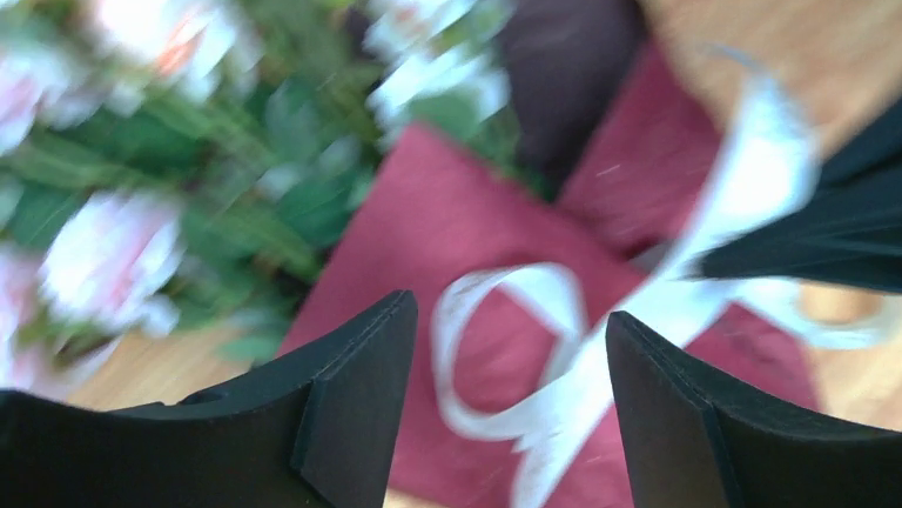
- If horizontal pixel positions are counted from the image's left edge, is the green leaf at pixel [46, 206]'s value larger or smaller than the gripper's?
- Smaller.
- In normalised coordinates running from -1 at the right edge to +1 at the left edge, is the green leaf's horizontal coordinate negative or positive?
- Positive.
